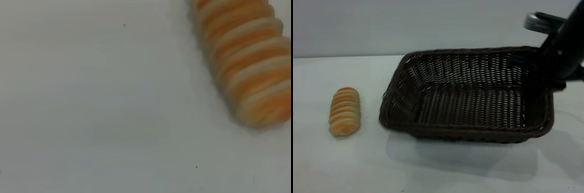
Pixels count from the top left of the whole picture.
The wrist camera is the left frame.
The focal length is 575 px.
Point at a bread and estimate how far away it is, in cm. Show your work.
Position in the image: (249, 43)
Edges: (206, 60), (282, 28)
Span in the image = sqrt((282 - 206)**2 + (60 - 28)**2) = 82 px
Real span ~ 6.5 cm
Depth = focal length * real span / span in the image = 575 * 6.5 / 82 = 45.6 cm
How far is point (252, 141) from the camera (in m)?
0.468
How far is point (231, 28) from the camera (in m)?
0.457
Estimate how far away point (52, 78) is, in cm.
47.9
